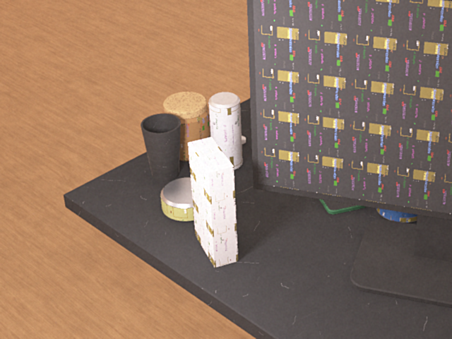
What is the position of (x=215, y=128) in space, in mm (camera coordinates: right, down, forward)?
(-19, -69, 1540)

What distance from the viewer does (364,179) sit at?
129.9 centimetres

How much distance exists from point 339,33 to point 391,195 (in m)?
0.26

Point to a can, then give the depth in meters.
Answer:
(227, 126), 1.529 meters

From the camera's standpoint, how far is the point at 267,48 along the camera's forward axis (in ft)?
4.05

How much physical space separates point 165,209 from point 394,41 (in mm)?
495

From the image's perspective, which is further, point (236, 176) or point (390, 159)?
point (236, 176)

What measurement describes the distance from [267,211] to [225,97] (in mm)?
210

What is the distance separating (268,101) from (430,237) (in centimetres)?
31.5

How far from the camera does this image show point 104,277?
8.245ft

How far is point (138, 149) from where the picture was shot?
3065mm

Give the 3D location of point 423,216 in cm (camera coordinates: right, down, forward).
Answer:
(28.7, 6.8, 131.2)

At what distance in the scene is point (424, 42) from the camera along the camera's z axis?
1154mm

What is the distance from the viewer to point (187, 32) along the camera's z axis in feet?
12.53

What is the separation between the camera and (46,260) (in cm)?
258.7

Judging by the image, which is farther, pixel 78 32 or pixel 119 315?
pixel 78 32

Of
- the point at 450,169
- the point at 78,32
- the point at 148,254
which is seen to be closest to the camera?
the point at 450,169

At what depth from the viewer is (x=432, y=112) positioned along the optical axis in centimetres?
120.5
